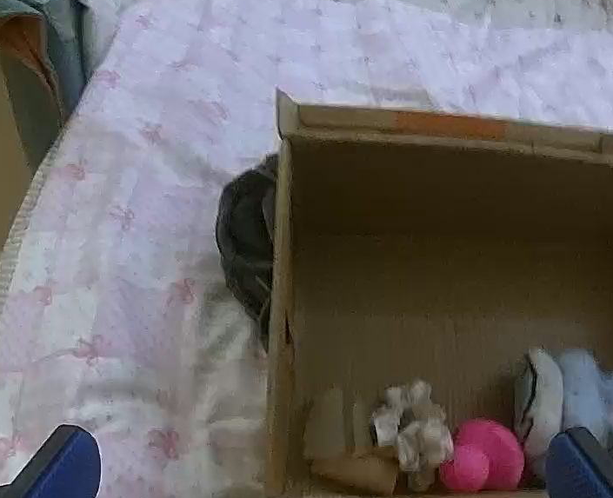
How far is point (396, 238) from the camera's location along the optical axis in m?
0.367

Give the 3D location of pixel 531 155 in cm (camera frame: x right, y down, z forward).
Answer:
(12.4, -5.3, 27.6)

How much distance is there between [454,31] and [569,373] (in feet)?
2.415

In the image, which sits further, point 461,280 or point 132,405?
point 461,280

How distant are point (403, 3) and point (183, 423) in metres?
0.859

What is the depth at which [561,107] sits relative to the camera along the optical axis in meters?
0.655

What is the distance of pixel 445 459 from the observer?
0.872ft

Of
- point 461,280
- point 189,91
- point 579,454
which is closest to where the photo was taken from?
point 579,454

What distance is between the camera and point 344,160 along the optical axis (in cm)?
29.3

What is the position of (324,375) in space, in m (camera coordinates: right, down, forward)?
(0.011, 0.078, 0.325)

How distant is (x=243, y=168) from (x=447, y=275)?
0.250 metres

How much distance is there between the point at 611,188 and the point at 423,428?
188 millimetres

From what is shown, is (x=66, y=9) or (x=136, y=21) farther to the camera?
(x=136, y=21)

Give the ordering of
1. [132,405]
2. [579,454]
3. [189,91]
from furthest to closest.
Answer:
[189,91] → [132,405] → [579,454]

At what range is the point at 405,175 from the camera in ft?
0.998

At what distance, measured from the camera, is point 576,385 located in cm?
27.7

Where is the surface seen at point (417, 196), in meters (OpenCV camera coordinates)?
(0.068, -0.032, 0.323)

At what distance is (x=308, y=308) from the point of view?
0.347 m

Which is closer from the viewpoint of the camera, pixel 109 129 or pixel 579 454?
pixel 579 454

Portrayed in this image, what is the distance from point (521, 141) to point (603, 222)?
0.142 meters

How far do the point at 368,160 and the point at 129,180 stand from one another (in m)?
0.257

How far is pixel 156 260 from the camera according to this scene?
41.5 centimetres

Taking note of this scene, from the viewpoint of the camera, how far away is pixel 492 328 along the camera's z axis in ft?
1.110
